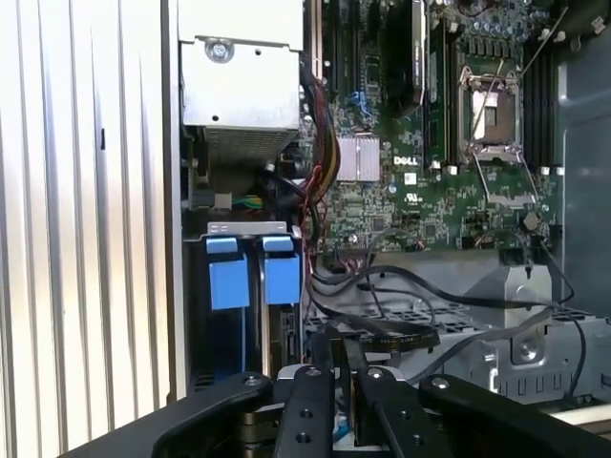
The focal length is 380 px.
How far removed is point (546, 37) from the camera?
380 mm

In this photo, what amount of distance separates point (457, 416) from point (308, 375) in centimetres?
3.8

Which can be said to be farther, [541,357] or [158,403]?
[158,403]

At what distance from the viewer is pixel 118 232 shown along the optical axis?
0.343 meters

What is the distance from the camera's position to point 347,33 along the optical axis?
0.362 metres

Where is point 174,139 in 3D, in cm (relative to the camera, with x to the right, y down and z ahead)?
(-6.6, -4.7, 18.9)

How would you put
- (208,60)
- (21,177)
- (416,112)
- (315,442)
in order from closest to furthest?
(315,442), (208,60), (21,177), (416,112)

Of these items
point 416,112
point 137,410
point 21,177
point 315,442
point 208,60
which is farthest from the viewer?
point 416,112

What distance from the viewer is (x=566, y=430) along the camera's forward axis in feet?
0.252

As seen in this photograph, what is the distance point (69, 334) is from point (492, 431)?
0.357 metres

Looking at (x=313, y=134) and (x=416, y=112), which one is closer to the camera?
(x=313, y=134)

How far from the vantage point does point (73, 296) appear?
333mm

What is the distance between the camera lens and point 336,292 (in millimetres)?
375

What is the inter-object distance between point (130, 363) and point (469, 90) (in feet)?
1.416

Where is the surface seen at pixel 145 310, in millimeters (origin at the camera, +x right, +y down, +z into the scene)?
(-148, 71, 349)

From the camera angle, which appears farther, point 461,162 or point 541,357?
point 461,162

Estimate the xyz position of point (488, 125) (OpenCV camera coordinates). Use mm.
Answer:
(196, -116, 401)

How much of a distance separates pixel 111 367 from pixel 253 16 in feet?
1.031

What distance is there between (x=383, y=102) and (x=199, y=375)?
30.0cm

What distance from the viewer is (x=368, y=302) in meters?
0.387

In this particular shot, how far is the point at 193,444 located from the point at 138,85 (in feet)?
1.120

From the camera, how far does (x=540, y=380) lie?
33.0 centimetres

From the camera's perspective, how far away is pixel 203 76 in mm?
196
